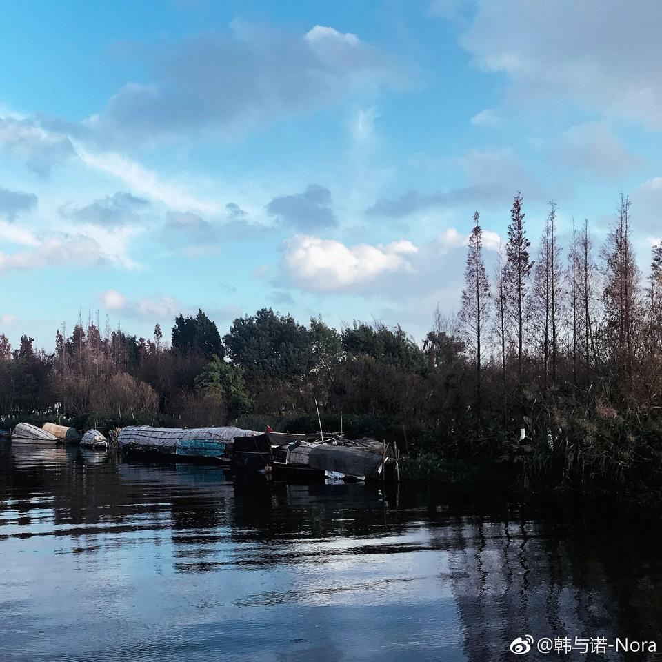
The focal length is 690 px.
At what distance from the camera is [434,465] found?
84.0 ft

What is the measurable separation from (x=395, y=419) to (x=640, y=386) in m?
14.8

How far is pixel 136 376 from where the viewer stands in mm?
72938

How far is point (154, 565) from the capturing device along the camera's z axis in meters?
11.6

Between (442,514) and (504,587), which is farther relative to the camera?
(442,514)

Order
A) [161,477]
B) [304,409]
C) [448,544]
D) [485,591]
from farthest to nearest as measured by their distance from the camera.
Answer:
[304,409] → [161,477] → [448,544] → [485,591]

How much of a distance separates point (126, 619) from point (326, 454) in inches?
725

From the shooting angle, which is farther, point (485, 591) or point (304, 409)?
point (304, 409)

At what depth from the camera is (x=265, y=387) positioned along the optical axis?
4916 cm

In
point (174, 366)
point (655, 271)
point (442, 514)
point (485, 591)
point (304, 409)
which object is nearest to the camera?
point (485, 591)

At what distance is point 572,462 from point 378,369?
63.1ft

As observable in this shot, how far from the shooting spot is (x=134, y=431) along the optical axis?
43.9m

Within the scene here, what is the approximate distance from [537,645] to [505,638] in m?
0.36

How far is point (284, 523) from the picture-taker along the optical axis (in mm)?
15883

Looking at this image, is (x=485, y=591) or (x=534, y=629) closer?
(x=534, y=629)

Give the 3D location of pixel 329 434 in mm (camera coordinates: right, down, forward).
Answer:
(-79, 4755, 31578)

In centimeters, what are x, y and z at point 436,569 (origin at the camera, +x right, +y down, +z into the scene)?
(169, 381, 1100)

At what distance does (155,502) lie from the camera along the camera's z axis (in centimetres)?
2038

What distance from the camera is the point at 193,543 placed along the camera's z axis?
13406 millimetres

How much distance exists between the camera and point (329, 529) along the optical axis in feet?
49.5

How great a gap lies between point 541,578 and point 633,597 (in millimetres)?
1409

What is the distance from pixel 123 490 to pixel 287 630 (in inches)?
677

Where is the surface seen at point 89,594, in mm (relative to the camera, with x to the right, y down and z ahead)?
(-3388, 3708, 9688)
